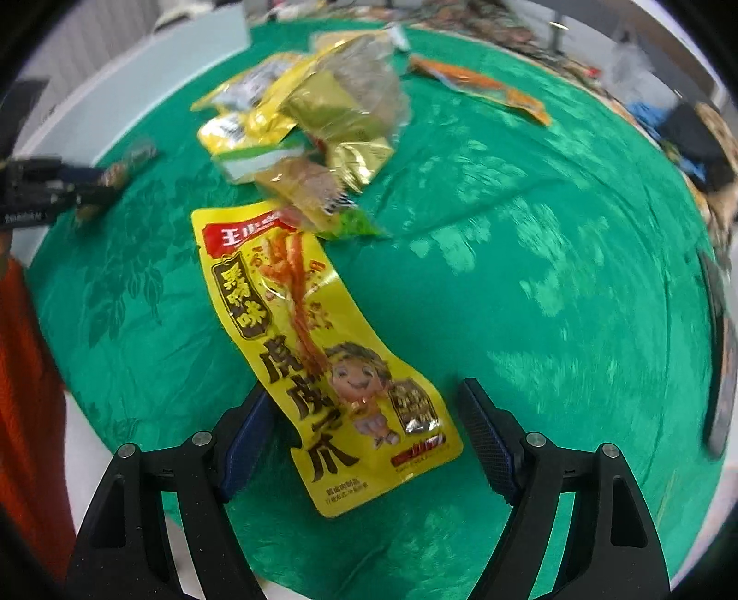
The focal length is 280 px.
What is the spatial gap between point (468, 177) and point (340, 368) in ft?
0.479

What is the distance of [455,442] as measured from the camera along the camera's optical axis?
0.110 metres

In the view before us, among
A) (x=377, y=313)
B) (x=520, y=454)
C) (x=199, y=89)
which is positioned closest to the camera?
(x=520, y=454)

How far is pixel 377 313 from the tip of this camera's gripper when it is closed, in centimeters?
3.3

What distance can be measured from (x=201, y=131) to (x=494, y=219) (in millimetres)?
229

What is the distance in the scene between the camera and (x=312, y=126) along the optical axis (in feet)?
0.421

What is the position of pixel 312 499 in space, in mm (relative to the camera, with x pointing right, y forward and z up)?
(-22, 98, -82)

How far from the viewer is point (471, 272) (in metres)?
0.141

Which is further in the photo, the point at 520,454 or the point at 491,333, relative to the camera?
the point at 491,333

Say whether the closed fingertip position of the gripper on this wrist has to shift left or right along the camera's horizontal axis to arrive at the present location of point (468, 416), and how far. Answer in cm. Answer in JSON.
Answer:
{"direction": "right", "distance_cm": 3.9}

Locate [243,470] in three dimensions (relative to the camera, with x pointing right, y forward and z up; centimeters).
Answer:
(-3.7, 7.0, -5.0)

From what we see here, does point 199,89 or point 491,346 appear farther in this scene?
point 199,89

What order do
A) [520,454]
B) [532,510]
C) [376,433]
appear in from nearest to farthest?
1. [532,510]
2. [520,454]
3. [376,433]

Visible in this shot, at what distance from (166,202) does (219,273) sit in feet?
0.355

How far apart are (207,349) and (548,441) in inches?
5.84

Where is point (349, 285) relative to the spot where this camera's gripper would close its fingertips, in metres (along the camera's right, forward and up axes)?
(-0.009, 0.009, 0.046)

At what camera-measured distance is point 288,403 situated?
106mm

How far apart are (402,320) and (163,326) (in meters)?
0.130

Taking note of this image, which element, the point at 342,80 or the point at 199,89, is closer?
the point at 342,80

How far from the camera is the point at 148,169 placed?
0.604 feet

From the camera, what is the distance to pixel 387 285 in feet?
0.451

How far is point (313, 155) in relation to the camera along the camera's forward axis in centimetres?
16.5

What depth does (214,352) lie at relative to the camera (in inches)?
4.91

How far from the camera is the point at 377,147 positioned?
0.144m

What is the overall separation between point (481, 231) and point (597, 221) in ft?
0.382

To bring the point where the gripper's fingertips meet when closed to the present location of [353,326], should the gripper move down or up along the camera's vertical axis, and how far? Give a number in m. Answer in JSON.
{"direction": "up", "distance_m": 0.027}

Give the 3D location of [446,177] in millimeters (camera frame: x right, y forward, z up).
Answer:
(53, 166, 82)
